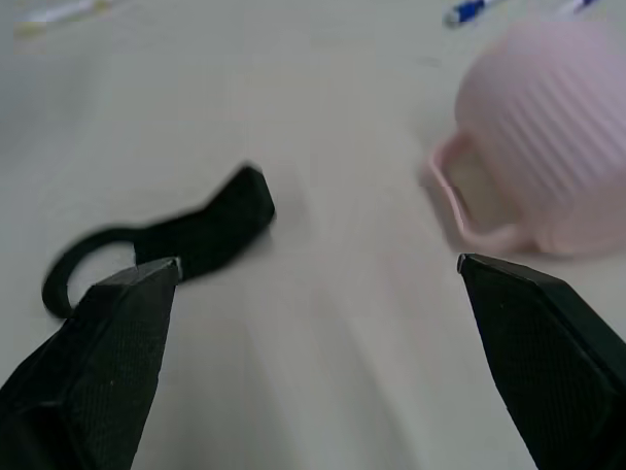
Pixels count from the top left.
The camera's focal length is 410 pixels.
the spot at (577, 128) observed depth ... 17 cm.
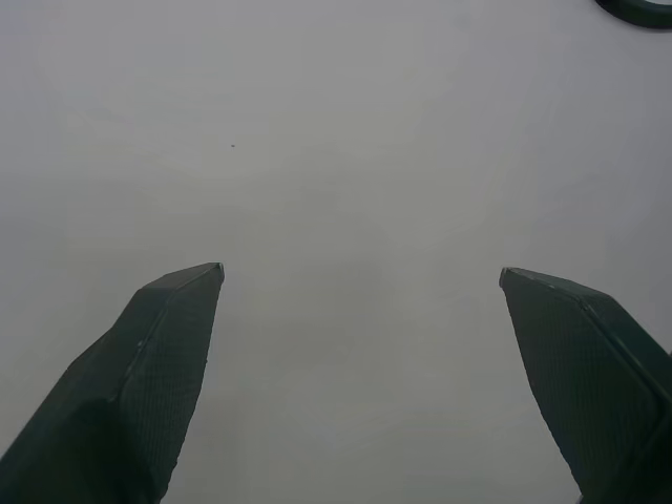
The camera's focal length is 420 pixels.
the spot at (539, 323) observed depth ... 8 cm.
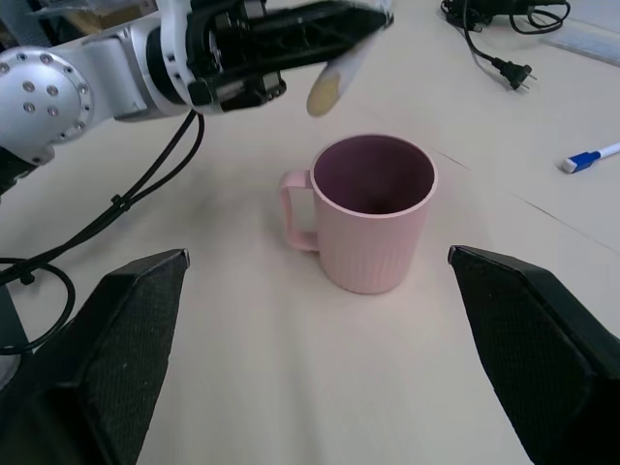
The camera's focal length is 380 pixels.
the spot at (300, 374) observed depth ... 26 cm.
